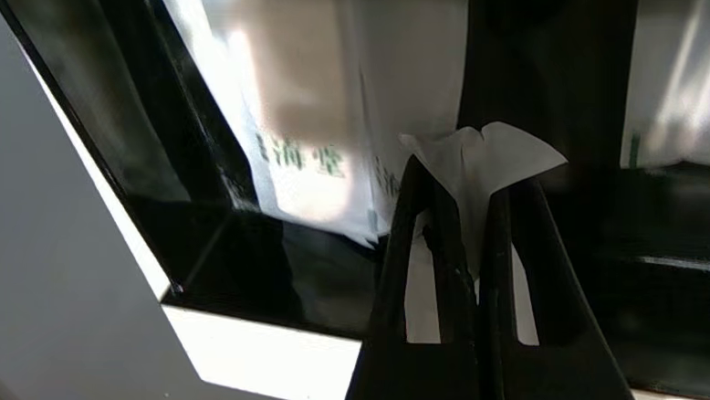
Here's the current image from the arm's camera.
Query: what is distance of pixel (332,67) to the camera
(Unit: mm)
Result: 141 mm from the camera.
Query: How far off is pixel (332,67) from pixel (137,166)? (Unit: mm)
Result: Just about 71 mm.
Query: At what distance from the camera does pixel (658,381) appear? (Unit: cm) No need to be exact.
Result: It's about 15 cm away.
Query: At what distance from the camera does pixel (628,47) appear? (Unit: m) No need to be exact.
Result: I'd say 0.12 m.
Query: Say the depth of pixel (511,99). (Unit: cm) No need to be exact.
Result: I'd estimate 14 cm.
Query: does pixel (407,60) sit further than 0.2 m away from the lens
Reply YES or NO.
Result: NO
